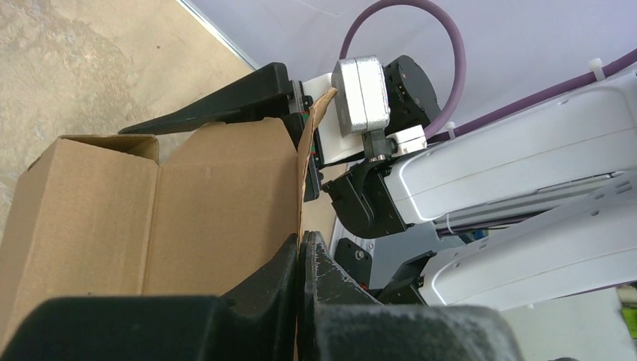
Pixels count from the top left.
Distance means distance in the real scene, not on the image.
Prompt: How far off is pixel 55,16 from pixel 616,19? Roughly is fine.
Response: 548 mm.

Prompt: Find how much deeper pixel 55,16 is than pixel 196,141 in this image. Roughly is fine.
Response: 59 mm.

Prompt: Report the depth difference of pixel 616,19 with respect to pixel 276,289. Roughly is fine.
Response: 261 mm.

Prompt: Find how much deeper pixel 559,77 is than pixel 508,278 in this image. Roughly is fine.
Response: 143 mm.

